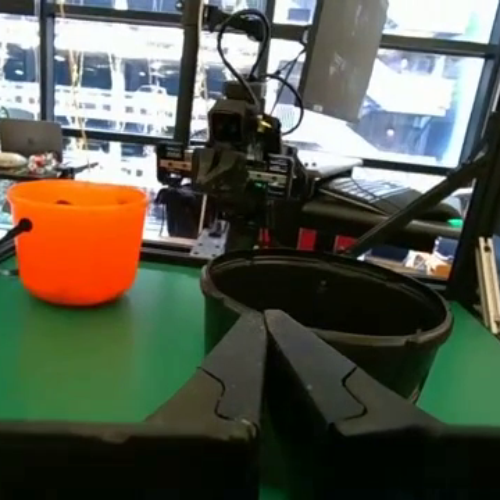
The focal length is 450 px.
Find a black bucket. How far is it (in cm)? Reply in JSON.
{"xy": [375, 313], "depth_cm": 38.7}
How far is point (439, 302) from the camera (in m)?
0.323
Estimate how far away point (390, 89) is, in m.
3.155
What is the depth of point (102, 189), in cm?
65.6
